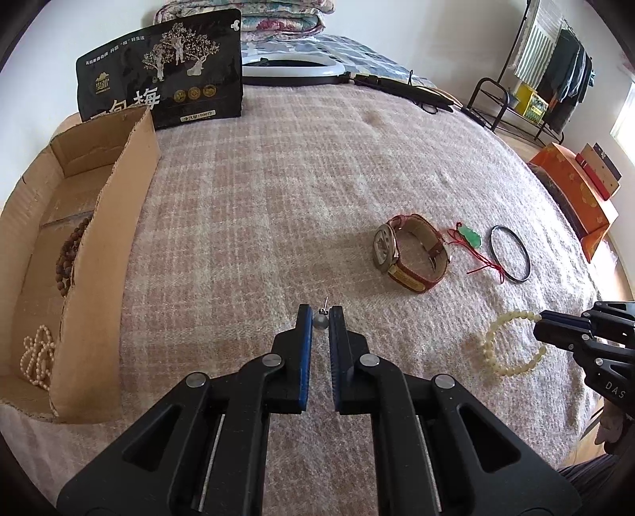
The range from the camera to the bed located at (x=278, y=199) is 19.4 centimeters.
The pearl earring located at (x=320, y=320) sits 13.3 centimeters from the camera.
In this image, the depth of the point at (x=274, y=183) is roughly 20.3 centimeters.
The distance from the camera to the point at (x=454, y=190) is 24.1 centimeters.
